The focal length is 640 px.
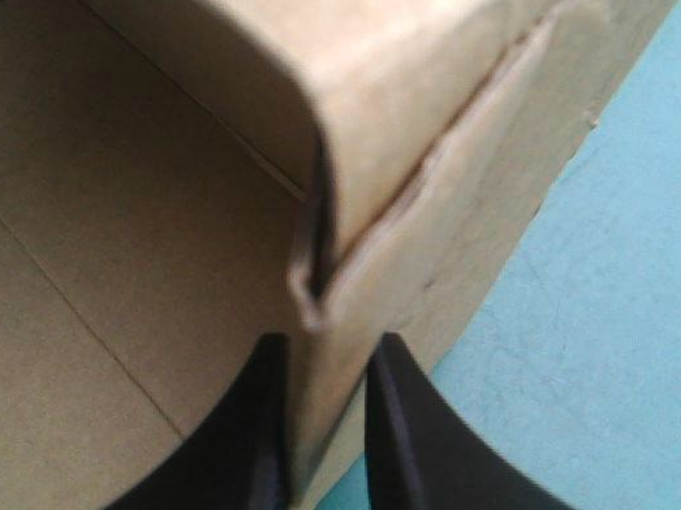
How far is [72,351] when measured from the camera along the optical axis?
0.846ft

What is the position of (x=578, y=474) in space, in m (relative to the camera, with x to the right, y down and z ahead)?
(0.085, 0.078, 0.242)

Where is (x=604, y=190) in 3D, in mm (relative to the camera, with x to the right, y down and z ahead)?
(114, -28, 283)

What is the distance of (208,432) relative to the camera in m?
0.09

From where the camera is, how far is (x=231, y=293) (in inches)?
10.37

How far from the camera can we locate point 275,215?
272 millimetres

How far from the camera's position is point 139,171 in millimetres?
283

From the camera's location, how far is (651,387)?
254mm

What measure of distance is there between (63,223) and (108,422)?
0.09 meters

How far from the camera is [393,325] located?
130 mm

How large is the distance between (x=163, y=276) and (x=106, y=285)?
0.02m

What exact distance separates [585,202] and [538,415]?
0.09 metres

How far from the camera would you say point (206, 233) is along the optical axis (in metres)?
0.27

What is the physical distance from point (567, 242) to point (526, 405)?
70mm

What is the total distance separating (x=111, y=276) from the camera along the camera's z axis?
0.27 m

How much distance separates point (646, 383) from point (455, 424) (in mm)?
195

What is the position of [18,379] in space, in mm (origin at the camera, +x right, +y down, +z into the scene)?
(-126, 49, 254)

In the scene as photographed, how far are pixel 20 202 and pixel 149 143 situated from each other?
61 millimetres
